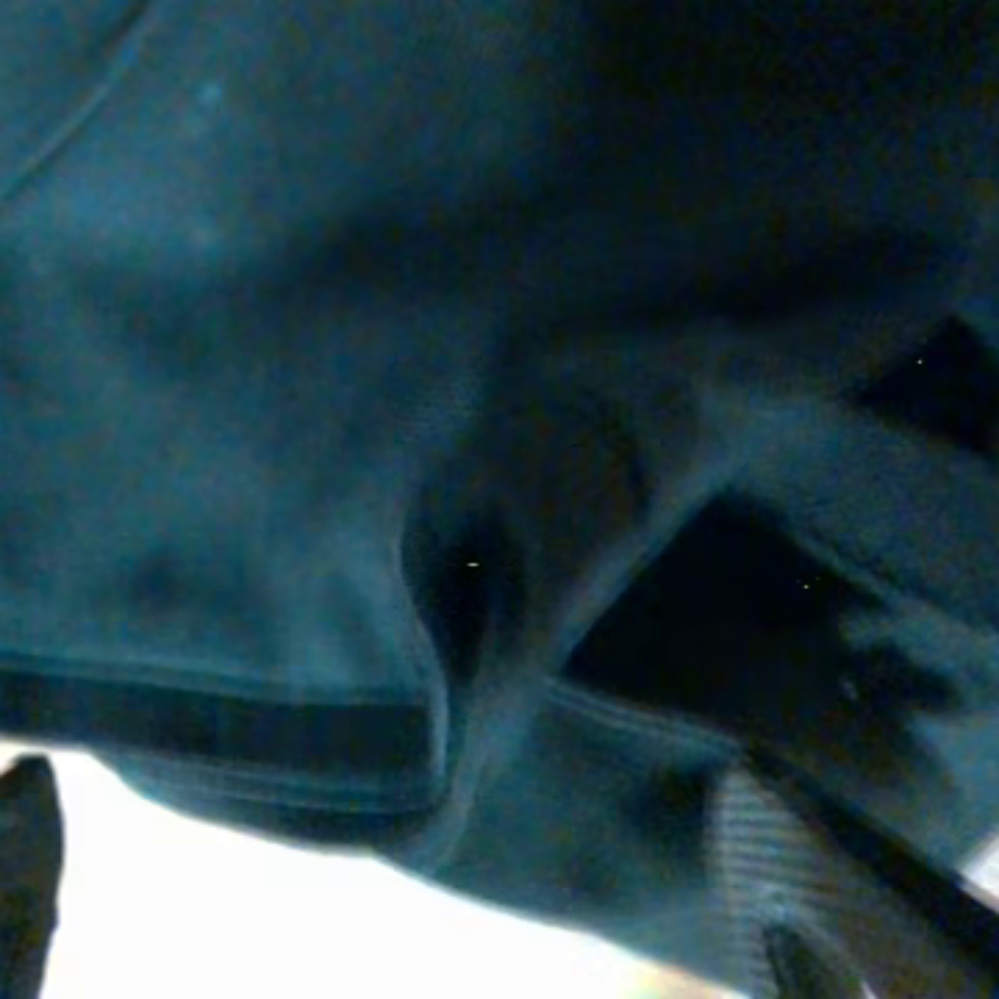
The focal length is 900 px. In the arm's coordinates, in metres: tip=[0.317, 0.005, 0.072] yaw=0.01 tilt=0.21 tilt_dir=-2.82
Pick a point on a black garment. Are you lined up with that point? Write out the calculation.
Black garment: pixel (453, 406)
Spot straight below the gripper: (471, 498)
Offset right in the image ≈ -0.003 m
Offset up in the image ≈ 0.021 m
Image right, in the arm's axes = (cos(yaw), sin(yaw)) = (cos(0.01), sin(0.01)) = (1.000, 0.010)
Image up, in the arm's axes = (-sin(yaw), cos(yaw)) = (-0.010, 1.000)
Move = offset right × image right + offset up × image up = -0.003 × (1.000, 0.010) + 0.021 × (-0.010, 1.000) = (-0.003, 0.021) m
Target = tip + move = (0.317, 0.005) + (-0.003, 0.021) = (0.314, 0.026) m
Length of the move = √((-0.003)² + 0.021²) = 0.021 m
Lined up (within 0.02 m)? 0.021 ≥ 0.02, so no
